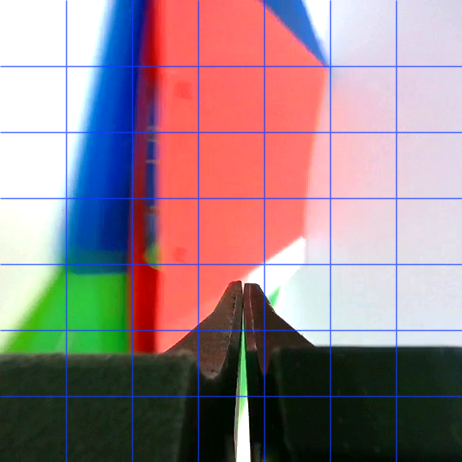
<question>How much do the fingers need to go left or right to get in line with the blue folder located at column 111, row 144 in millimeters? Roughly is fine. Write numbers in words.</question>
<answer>Fifty-nine millimetres to the left.</answer>
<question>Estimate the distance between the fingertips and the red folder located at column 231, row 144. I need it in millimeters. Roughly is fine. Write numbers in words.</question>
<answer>One hundred thirty-five millimetres.</answer>
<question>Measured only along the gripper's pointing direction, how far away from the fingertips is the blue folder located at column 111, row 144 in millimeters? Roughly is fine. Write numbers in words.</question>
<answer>Sixty-four millimetres.</answer>
